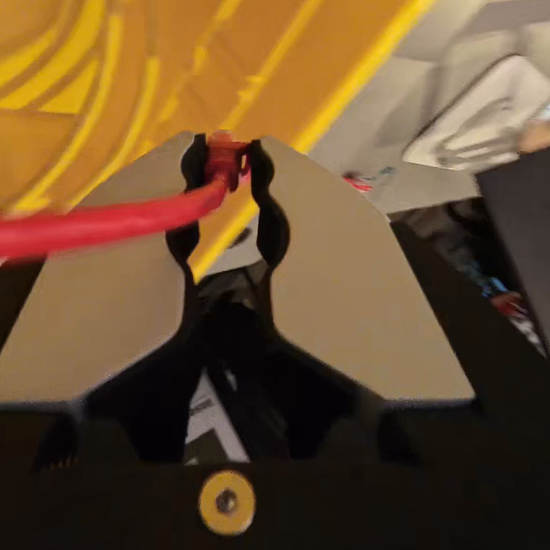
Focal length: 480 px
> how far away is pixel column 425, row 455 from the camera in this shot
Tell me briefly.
In this image, the depth of pixel column 425, row 455 is roughly 3 in.
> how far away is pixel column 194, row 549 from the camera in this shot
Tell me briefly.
In this image, the depth of pixel column 194, row 549 is roughly 2 in.
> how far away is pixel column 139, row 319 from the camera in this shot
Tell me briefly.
In this image, the depth of pixel column 139, row 319 is roughly 3 in.
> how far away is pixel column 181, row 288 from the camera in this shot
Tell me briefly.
In this image, the depth of pixel column 181, row 288 is roughly 3 in.
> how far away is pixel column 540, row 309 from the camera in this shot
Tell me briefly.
In this image, the depth of pixel column 540, row 309 is roughly 16 in.
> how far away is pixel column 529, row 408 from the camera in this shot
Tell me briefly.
In this image, the depth of pixel column 529, row 408 is roughly 3 in.
